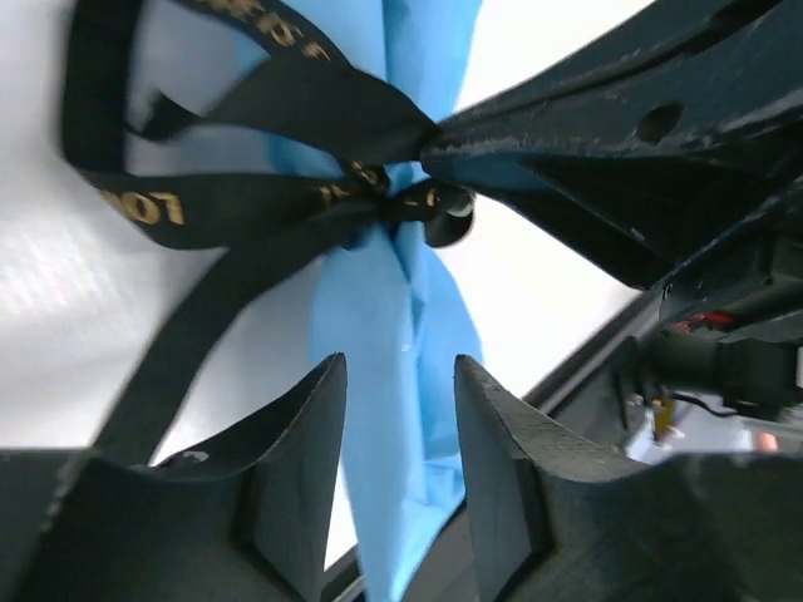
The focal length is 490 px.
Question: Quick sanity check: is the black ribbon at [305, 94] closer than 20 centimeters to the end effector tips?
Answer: Yes.

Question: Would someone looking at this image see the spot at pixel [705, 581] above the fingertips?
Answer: No.

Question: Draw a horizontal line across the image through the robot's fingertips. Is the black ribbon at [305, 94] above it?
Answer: Yes.

